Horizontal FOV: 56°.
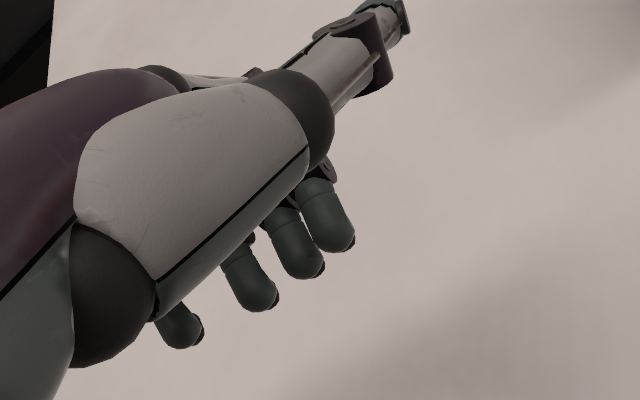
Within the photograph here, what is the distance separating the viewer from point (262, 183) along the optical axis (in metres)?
0.102

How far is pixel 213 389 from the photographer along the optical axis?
1.370 ft

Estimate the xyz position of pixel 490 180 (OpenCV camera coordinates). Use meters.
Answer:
(0.102, -0.012, 0.357)

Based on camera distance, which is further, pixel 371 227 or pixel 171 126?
pixel 371 227

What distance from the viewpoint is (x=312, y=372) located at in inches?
14.72

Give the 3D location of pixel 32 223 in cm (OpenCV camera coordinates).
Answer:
(-3.5, 0.3, 7.4)

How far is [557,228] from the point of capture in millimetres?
320

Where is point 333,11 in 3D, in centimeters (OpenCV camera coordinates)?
(1.2, -16.8, 53.0)

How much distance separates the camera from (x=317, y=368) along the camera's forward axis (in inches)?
14.68

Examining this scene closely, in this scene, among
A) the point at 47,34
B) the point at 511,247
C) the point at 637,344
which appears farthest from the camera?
the point at 47,34

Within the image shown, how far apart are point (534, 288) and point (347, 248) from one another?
0.161m

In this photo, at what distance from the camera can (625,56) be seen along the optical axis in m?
0.340

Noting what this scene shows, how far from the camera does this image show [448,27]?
43.5 cm

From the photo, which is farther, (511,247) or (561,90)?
(561,90)

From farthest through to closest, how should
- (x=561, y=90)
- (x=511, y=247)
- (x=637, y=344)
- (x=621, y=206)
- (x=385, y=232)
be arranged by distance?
(x=385, y=232)
(x=561, y=90)
(x=511, y=247)
(x=621, y=206)
(x=637, y=344)

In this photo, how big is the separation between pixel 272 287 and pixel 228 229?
0.347ft

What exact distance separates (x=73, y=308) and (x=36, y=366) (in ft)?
0.037

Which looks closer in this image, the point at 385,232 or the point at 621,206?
the point at 621,206

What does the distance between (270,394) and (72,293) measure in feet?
1.079

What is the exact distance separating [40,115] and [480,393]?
0.895 feet

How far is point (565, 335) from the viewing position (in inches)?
11.55

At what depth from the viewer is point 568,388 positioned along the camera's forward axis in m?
0.282

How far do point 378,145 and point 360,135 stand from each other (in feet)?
0.070
